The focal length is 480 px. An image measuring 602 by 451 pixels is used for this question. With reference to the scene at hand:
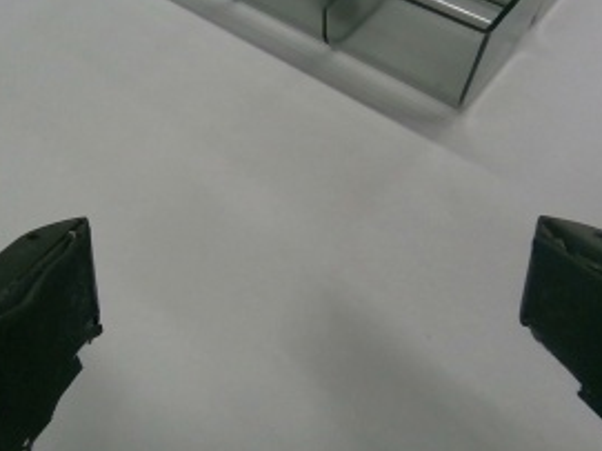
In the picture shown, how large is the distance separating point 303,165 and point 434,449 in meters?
0.102

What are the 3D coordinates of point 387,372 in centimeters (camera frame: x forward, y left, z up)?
(14.7, -2.6, -4.4)

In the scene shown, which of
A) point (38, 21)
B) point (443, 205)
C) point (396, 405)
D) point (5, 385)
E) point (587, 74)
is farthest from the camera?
point (38, 21)

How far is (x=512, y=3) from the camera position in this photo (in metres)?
0.152

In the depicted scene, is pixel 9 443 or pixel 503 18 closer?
pixel 9 443

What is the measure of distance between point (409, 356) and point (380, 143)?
8.0 centimetres

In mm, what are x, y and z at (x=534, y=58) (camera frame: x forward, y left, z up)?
(205, -97, 70)

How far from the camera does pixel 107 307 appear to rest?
15.8 cm

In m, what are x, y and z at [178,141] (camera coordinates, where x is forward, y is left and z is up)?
(0.190, 0.049, 0.034)

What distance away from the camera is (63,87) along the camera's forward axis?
0.671 feet

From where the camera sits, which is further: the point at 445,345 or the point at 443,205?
the point at 443,205

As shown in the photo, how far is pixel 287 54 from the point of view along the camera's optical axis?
210 millimetres

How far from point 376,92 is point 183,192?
0.290 ft

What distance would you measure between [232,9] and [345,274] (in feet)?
0.467

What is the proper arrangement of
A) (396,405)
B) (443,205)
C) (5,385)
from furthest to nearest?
(443,205)
(396,405)
(5,385)

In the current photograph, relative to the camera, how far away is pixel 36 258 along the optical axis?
0.073 metres

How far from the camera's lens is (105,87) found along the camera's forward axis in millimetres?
204

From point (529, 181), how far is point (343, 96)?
77 millimetres

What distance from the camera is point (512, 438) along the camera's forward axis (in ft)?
0.453

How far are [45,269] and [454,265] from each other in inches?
5.01

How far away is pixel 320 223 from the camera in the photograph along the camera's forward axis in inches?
6.73

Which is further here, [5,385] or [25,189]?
[25,189]

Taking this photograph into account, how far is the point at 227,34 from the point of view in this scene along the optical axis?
21.7 centimetres
